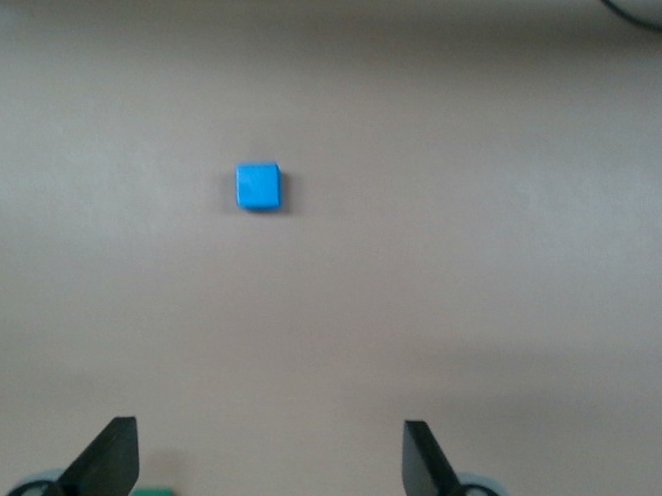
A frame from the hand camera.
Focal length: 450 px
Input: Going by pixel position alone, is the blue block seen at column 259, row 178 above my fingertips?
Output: Yes
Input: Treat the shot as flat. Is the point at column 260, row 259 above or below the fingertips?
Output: Above
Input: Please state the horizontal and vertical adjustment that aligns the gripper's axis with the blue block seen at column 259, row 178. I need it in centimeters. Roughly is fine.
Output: Left 4 centimeters; up 12 centimeters
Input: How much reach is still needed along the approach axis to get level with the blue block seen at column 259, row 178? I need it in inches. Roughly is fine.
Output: 14 inches
